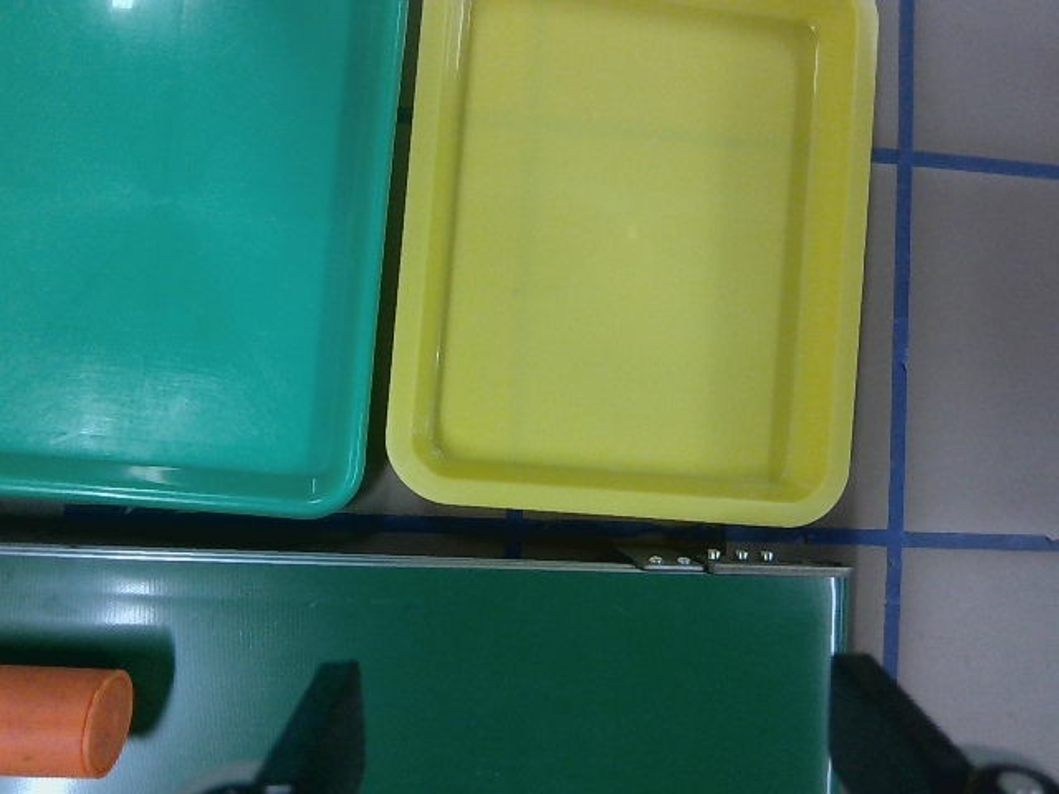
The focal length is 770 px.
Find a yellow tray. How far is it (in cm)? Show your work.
Position in the image: (634, 260)
Edges: (405, 235), (861, 265)
Size in the image = √((861 - 405)² + (265 - 235)²) = 457 px
Actual size ≈ 26.1 cm
Depth = focal length · actual size / size in the image = 770 · 26.1 / 457 = 44.0 cm
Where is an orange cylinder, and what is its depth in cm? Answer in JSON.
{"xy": [63, 715], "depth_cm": 33.5}
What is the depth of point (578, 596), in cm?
38.5
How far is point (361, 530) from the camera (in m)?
0.439
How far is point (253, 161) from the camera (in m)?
0.435
